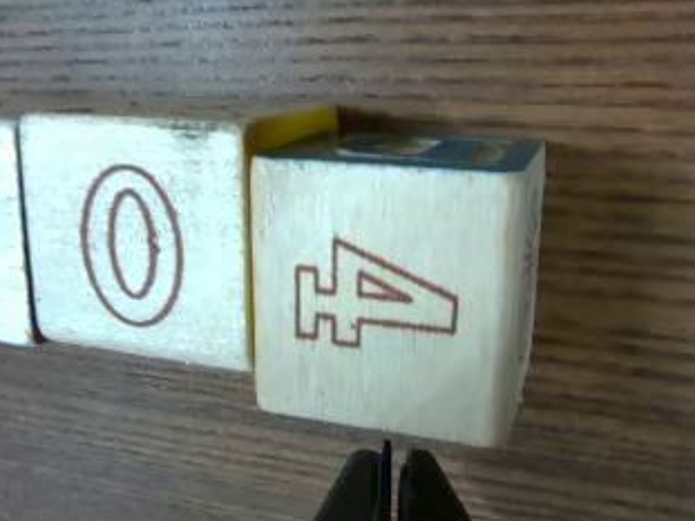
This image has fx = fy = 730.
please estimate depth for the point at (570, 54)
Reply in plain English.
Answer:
The point at (570, 54) lies at roughly 92 millimeters from the camera.
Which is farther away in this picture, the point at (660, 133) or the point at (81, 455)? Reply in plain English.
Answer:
Of the point at (660, 133) and the point at (81, 455), the one sitting further away is the point at (81, 455).
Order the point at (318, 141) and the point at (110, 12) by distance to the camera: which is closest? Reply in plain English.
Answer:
Between the point at (110, 12) and the point at (318, 141), the nearer to the camera turns out to be the point at (318, 141).
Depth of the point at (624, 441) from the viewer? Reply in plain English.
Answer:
The camera is separated from the point at (624, 441) by 104 millimeters.
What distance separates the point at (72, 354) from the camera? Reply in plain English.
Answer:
The camera is separated from the point at (72, 354) by 135 millimeters.
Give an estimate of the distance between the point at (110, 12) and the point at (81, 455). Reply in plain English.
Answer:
The distance of the point at (110, 12) from the point at (81, 455) is about 81 millimeters.
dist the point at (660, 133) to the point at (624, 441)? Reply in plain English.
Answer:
Measured point to point, the point at (660, 133) and the point at (624, 441) are 45 millimeters apart.
